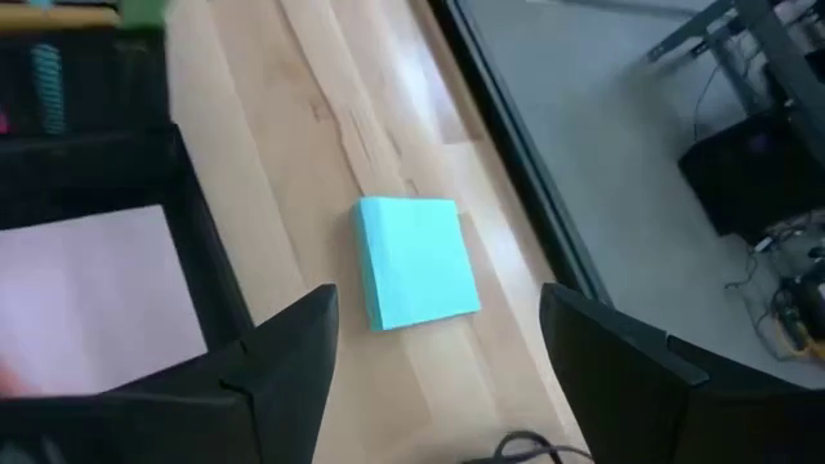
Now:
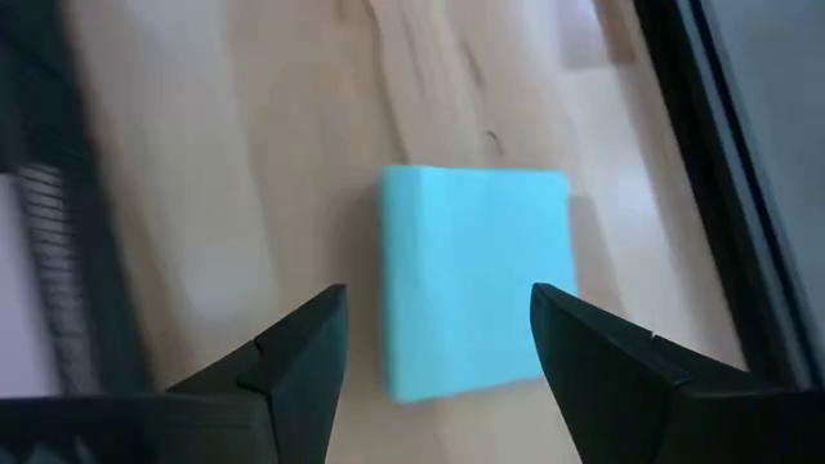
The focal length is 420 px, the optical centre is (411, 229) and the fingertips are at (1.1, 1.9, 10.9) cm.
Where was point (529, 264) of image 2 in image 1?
[445, 251]
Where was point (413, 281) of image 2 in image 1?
[382, 262]
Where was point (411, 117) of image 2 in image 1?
[364, 173]
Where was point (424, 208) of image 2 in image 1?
[384, 219]
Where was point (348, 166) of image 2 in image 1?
[331, 202]
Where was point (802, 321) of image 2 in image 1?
[588, 277]
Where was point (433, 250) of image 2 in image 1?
[392, 242]
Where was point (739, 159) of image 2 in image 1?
[543, 192]
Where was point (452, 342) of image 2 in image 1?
[410, 291]
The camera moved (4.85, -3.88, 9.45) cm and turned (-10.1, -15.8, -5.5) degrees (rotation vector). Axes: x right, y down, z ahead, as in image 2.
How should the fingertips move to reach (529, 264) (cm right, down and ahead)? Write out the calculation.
Match in image 1: (445, 251)
Lens distortion: small
Without the rotation = (445, 251) rotated by (10.1, 15.8, 5.5) degrees = (569, 185)
Shift in y = 185 − 264 = -79 px
Pixels from centre = 185 − 229 = -44 px
Depth = (focal length × move down − pixels from centre × move ahead) / shift = (420 × (-3.88) − (-44) × 9.45) / (-79) = (-1629.6 − (-415.8)) / (-79) = -1213.8 / (-79) = 15.4 cm
Right of the camera = (x − centre x) × depth / focal length = (529 − 411) × 15.4 / 420 = 4.3 cm
Down from the camera = (y − centre y) × depth / focal length = (264 − 229) × 15.4 / 420 = 1.3 cm
From the fingertips = (right, down, depth) − fingertips = (4.3, 1.3, 15.4) − (1.1, 1.9, 10.9) = (3.2, -0.6, 4.5) cm
Would closing now pinch that exact spot? no
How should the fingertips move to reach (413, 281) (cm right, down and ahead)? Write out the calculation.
Match in image 1: (382, 262)
Lens distortion: small
Without the rotation = (382, 262) rotated by (10.1, 15.8, 5.5) degrees = (500, 190)
Shift in y = 190 − 281 = -91 px
Pixels from centre = 190 − 229 = -39 px
Depth = (focal length × move down − pixels from centre × move ahead) / shift = (420 × (-3.88) − (-39) × 9.45) / (-91) = (-1629.6 − (-368.55)) / (-91) = -1261.05 / (-91) = 13.9 cm
Right of the camera = (x − centre x) × depth / focal length = (413 − 411) × 13.9 / 420 = 0.1 cm
Down from the camera = (y − centre y) × depth / focal length = (281 − 229) × 13.9 / 420 = 1.7 cm
From the fingertips = (right, down, depth) − fingertips = (0.1, 1.7, 13.9) − (1.1, 1.9, 10.9) = (-1.0, -0.2, 3.0) cm
Would closing now pinch that exact spot? no
